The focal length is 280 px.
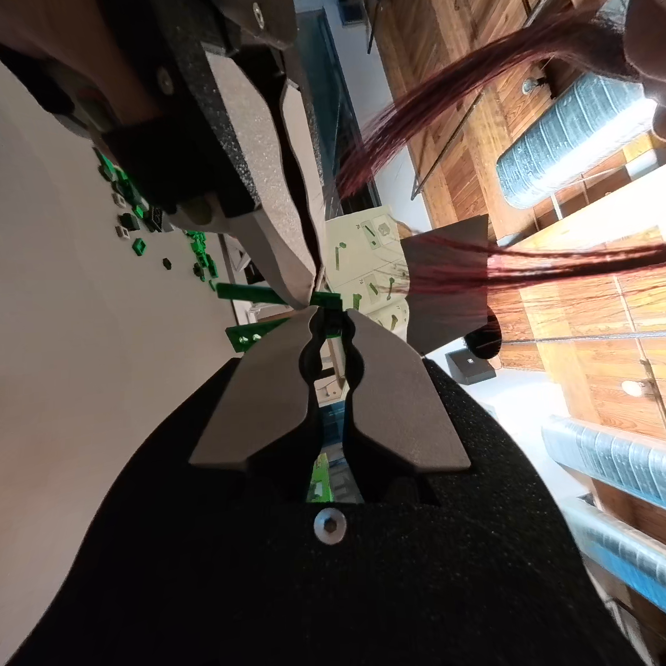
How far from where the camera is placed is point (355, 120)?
430.1 cm

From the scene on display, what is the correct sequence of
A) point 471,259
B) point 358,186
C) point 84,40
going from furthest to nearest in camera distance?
point 358,186 > point 471,259 > point 84,40

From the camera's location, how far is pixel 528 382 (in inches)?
124.61

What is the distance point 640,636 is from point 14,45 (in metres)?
4.942

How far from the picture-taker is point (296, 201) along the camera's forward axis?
0.409 feet

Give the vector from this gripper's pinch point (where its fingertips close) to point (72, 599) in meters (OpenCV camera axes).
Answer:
(-0.041, 0.051, -0.099)

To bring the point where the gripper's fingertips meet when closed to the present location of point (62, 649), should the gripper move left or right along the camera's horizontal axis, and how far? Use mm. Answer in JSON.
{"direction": "left", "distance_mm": 36}

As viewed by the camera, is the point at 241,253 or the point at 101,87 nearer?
the point at 101,87

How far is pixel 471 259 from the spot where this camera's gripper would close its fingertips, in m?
0.622

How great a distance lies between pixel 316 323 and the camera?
0.116m

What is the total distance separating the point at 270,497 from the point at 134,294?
198 mm

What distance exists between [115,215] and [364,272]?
0.384m

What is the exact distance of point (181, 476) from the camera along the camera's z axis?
6.0cm

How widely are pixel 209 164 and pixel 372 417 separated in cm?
8.7

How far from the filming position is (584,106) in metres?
1.497

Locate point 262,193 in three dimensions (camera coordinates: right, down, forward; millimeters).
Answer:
(-24, -47, 94)

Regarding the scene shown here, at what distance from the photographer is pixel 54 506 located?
0.348 feet

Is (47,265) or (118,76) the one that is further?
(47,265)

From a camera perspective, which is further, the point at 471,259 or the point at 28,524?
the point at 471,259

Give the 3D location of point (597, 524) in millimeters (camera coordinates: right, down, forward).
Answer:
(2234, 1622, 2360)

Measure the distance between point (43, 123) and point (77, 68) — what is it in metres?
0.119

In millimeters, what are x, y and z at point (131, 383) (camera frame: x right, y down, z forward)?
(-121, 30, 168)

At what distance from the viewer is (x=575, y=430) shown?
7.921 feet

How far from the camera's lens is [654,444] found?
6.226 feet

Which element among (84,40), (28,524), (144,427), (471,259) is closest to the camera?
(84,40)

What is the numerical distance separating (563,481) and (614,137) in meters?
2.879

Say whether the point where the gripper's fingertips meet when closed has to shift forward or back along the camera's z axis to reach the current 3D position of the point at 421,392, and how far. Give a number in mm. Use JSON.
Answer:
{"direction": "back", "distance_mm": 61}
